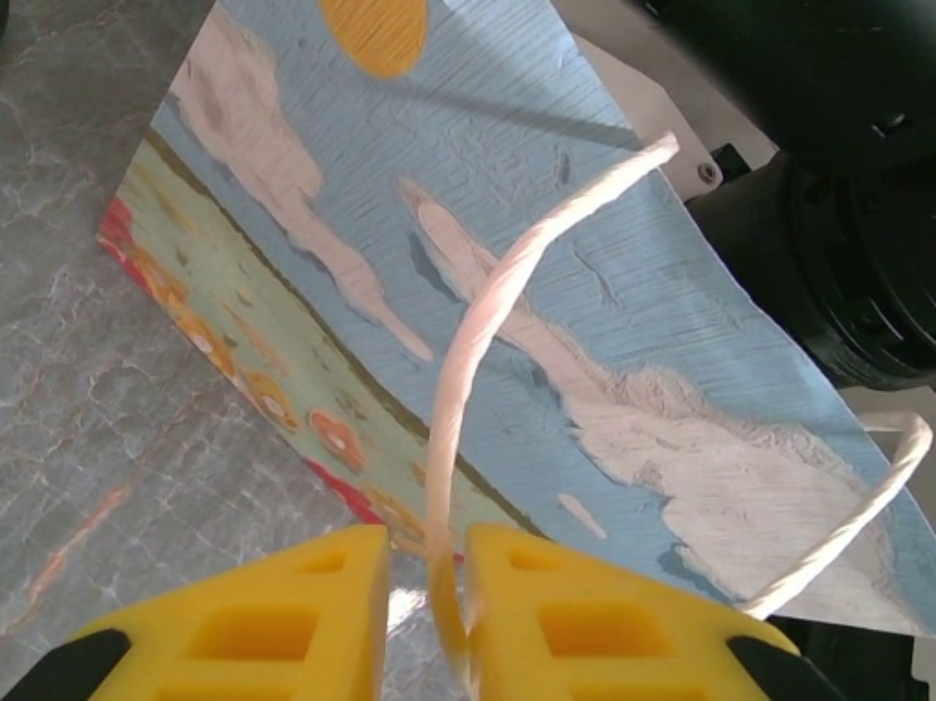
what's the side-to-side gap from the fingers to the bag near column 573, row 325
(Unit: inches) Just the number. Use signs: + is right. +1.2
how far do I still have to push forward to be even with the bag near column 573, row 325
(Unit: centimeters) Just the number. 6.3
